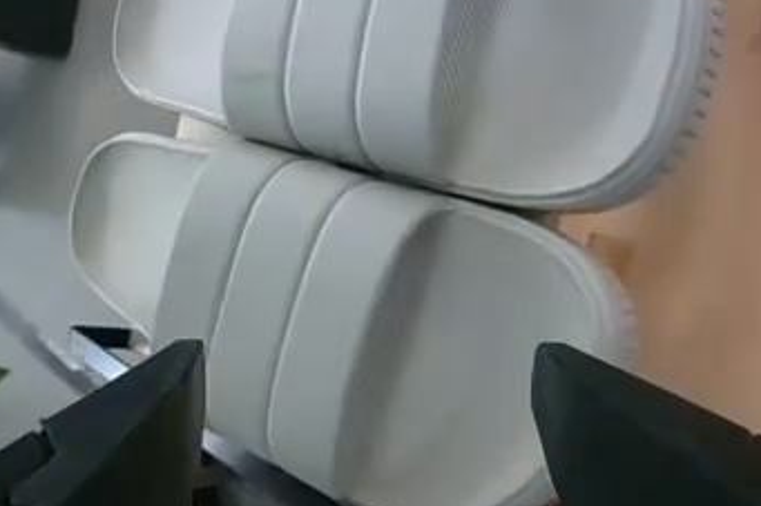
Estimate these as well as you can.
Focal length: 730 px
Q1. Locate any grey slides and estimate the distance from the camera (cm). Not visible? Then just say "null".
A1. x=411, y=304, 18.9 centimetres

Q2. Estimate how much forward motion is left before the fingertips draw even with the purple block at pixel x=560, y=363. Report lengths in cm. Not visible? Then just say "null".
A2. null

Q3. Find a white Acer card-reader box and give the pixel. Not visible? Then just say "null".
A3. null

